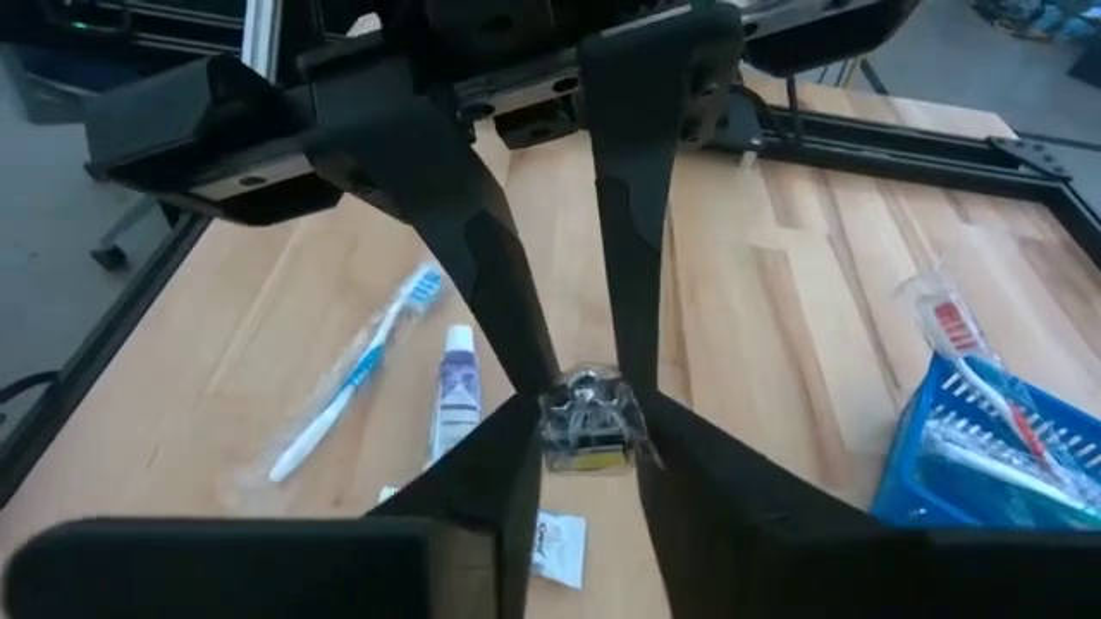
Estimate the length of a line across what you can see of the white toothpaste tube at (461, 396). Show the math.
Physical size: about 2.2 cm
Endpoints: (437, 394), (478, 399)
Size in pixels = sqrt((478 - 437)^2 + (399 - 394)^2) = 41 px
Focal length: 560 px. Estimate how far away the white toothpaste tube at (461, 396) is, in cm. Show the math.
Depth = focal length * physical size / size in pixels = 560 * 2.2 / 41 = 30.0 cm
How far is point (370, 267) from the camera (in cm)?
37.7
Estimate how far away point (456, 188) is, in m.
0.11
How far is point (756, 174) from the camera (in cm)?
51.2
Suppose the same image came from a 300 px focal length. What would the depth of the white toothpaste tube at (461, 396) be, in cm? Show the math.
Depth = focal length * physical size / size in pixels = 300 * 2.2 / 41 = 16.1 cm
